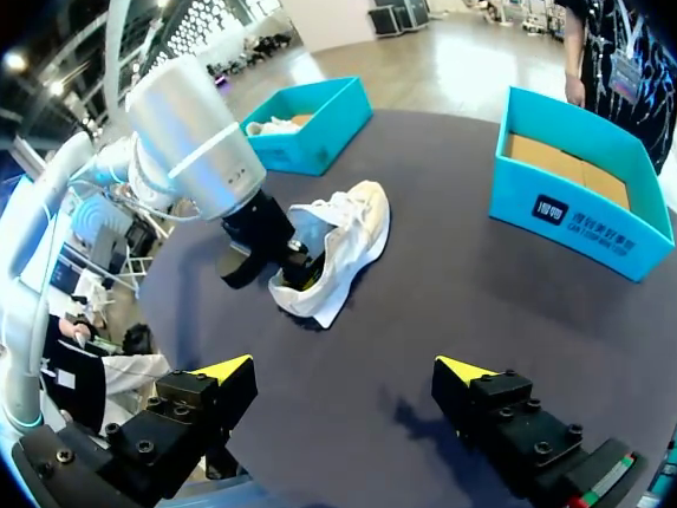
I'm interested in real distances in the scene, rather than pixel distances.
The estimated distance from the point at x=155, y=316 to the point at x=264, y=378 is 52.5 centimeters.
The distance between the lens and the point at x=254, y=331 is 46.2 centimeters.
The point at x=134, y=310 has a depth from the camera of 231.7 centimeters.
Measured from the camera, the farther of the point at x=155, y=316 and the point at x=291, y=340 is the point at x=155, y=316.
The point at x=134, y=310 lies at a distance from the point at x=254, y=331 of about 311.3 centimeters.
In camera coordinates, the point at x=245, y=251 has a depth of 29.4 centimeters.
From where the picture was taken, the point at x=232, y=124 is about 22.5 centimeters away.
